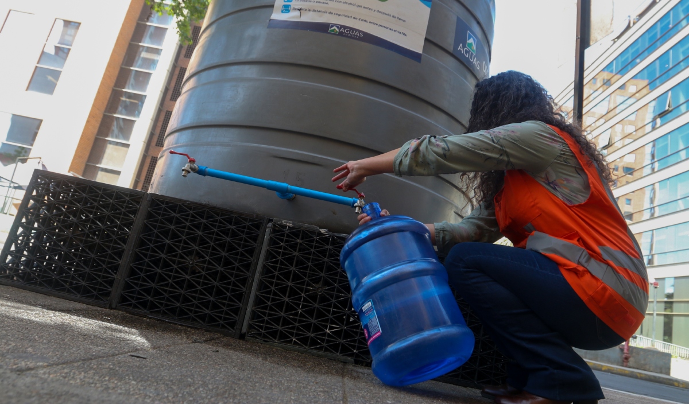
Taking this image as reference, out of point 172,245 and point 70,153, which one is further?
point 70,153

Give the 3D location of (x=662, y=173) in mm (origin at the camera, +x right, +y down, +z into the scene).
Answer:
(16120, -1439, 21359)

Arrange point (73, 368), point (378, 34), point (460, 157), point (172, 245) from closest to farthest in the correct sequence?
point (73, 368), point (460, 157), point (172, 245), point (378, 34)

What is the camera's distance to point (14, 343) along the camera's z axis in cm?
114

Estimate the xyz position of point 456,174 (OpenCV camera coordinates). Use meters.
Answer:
(0.73, -0.18, 2.74)

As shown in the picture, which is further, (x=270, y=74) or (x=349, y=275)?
(x=270, y=74)

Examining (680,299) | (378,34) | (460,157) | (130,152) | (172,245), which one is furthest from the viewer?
(130,152)

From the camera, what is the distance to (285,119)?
2260mm

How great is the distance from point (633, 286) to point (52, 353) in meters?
1.83

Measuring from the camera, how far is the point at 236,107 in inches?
92.1

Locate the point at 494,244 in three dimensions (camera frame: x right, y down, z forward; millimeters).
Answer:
(602, 170, 1697)

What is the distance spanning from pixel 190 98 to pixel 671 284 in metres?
24.7

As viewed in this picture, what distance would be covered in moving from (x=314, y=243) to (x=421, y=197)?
755 millimetres

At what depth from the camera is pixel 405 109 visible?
241cm

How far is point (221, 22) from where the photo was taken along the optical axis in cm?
271

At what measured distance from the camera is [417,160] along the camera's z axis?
165cm

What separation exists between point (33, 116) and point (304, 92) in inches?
1085

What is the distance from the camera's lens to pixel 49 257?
214 cm

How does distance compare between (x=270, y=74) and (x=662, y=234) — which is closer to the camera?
(x=270, y=74)

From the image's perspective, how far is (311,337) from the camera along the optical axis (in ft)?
6.40

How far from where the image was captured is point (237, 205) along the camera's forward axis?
220 centimetres

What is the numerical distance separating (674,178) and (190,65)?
2449cm

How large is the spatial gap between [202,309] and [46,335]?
73cm
